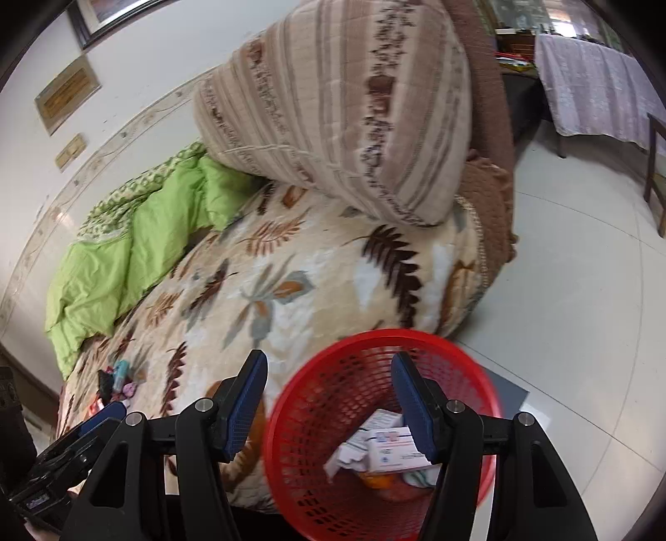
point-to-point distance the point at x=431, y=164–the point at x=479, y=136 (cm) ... 28.8
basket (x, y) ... x=375, y=335
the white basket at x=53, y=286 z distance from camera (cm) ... No white basket in this image.
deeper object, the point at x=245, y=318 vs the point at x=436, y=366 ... point at x=245, y=318
